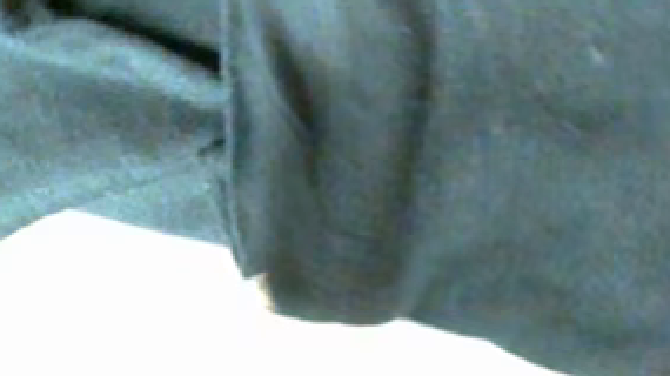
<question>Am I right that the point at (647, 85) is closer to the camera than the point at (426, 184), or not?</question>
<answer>yes</answer>
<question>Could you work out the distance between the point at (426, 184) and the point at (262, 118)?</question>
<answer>0.040 m</answer>
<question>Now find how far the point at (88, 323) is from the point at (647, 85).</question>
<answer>0.190 m</answer>
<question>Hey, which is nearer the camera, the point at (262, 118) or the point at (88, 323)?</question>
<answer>the point at (262, 118)</answer>
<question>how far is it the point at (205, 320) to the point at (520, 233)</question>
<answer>0.104 m</answer>
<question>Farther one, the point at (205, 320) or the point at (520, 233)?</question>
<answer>the point at (205, 320)</answer>
